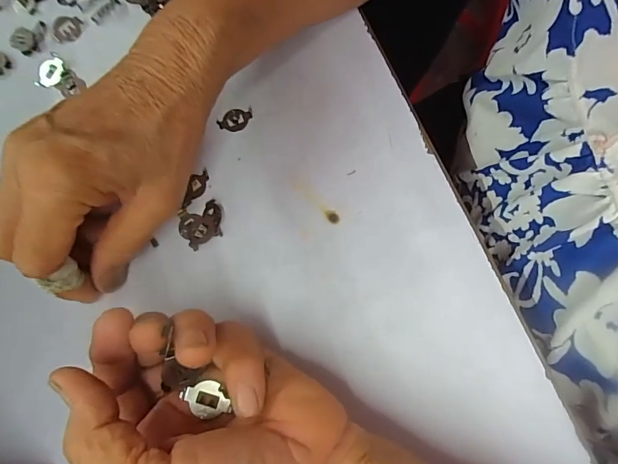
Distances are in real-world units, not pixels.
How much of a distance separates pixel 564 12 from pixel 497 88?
2.45 inches

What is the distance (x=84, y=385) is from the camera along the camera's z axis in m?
0.158

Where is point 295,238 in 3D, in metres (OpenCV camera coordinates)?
(-0.008, 0.004, 0.245)

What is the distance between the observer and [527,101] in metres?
0.252

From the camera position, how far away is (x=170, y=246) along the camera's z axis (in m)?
0.247

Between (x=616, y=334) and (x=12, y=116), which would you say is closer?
(x=616, y=334)

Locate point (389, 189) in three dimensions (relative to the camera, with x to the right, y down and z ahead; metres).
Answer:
(0.049, -0.026, 0.251)

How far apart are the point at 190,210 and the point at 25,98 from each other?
0.476 ft

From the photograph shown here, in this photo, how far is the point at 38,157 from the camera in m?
0.169

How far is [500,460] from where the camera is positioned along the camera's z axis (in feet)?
0.691

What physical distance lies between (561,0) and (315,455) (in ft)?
0.843

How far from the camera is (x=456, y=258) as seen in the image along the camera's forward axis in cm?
23.8

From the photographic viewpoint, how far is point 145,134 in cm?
18.8

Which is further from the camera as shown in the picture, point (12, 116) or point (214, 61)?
point (12, 116)

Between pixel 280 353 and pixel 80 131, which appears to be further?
pixel 280 353

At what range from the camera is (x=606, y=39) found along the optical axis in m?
0.199

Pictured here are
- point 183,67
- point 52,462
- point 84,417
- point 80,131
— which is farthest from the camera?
point 52,462

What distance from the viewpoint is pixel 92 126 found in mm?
180

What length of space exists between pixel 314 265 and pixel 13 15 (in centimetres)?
28.0

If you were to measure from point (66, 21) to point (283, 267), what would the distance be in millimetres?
231

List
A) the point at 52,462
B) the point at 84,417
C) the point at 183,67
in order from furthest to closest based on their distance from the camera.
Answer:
1. the point at 52,462
2. the point at 183,67
3. the point at 84,417

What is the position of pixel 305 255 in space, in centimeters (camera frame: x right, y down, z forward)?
(-0.2, 1.4, 24.3)

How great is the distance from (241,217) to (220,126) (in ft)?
0.208
